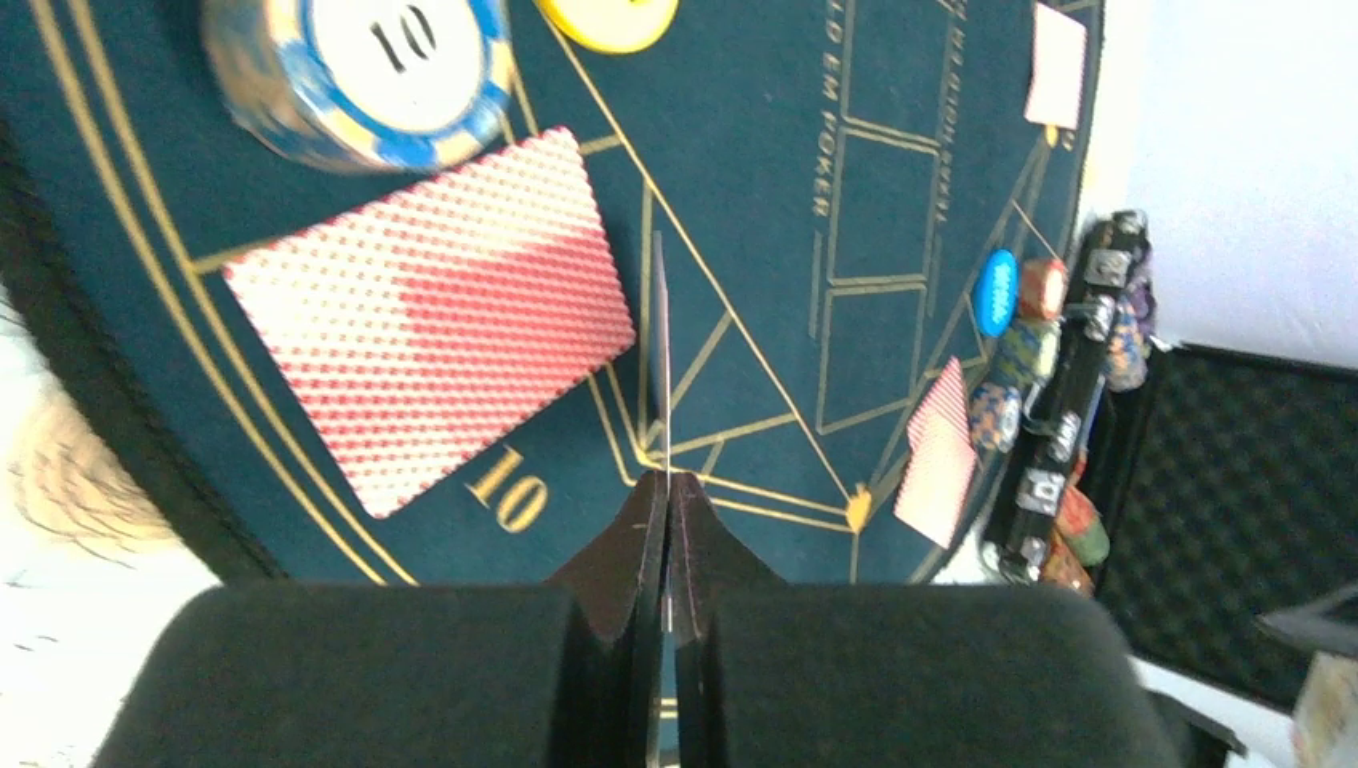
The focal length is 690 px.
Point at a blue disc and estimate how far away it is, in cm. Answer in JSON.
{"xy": [996, 284], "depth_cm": 40.0}
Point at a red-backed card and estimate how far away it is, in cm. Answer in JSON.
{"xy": [436, 308], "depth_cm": 15.9}
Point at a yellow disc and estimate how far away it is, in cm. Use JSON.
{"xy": [615, 32], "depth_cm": 17.8}
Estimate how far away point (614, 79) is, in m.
0.184
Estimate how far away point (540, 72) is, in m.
0.168
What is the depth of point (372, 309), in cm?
14.9
